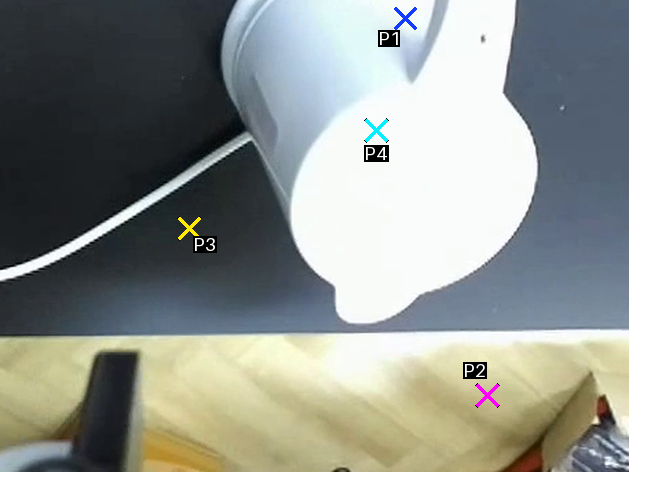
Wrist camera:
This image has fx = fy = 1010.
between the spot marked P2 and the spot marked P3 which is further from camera the spot marked P2
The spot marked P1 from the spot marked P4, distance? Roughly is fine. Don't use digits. seventy-two millimetres
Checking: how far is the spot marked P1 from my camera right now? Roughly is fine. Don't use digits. five hundred eight millimetres
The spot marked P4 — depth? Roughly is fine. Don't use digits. four hundred sixty-nine millimetres
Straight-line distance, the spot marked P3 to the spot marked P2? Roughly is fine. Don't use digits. one thousand four hundred sixteen millimetres
